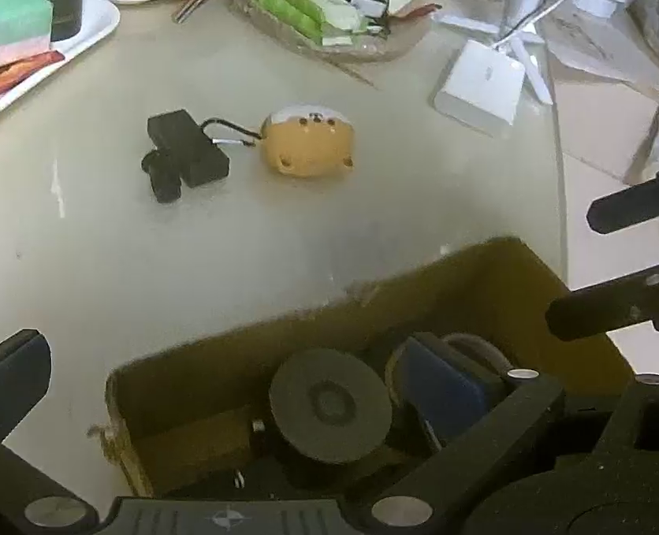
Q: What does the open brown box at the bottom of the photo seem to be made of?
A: Cardboard
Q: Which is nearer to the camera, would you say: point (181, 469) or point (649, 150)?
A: point (181, 469)
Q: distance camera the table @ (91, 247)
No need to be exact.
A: around 13 inches
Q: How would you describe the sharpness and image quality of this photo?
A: The image is somewhat soft and grainy, with fine details smeared.
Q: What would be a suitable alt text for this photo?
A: A gripper's view of a pale tabletop with an open box of items, a small animal-faced object and a white adapter.
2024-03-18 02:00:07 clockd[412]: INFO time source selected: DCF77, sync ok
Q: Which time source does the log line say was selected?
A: The log line says the selected time source was DCF77.
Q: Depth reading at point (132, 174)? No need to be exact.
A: around 15 inches
